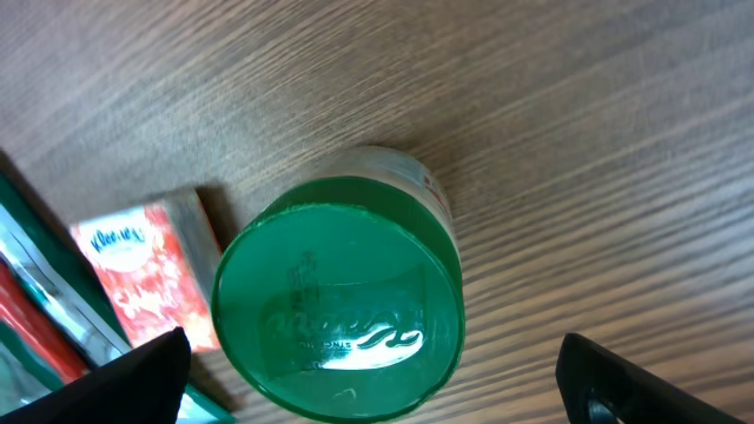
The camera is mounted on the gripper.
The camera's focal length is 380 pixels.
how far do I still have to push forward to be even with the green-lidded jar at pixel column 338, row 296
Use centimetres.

0.6cm.

